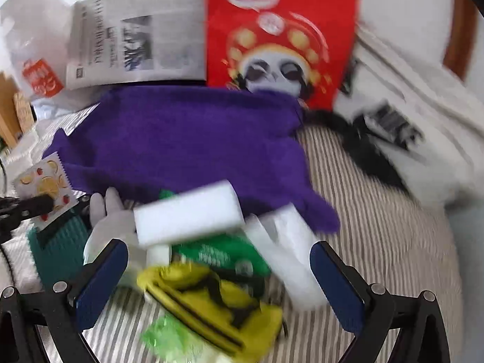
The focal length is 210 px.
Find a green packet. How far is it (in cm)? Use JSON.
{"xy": [225, 252], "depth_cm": 19.7}
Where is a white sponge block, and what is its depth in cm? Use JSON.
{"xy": [187, 215], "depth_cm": 15.3}
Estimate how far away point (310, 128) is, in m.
0.334
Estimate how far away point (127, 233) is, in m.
0.199
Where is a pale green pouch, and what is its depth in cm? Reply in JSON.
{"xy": [187, 353], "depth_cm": 12.1}
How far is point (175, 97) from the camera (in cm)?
34.8
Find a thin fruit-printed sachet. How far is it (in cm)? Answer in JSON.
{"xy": [44, 186], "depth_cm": 17.0}
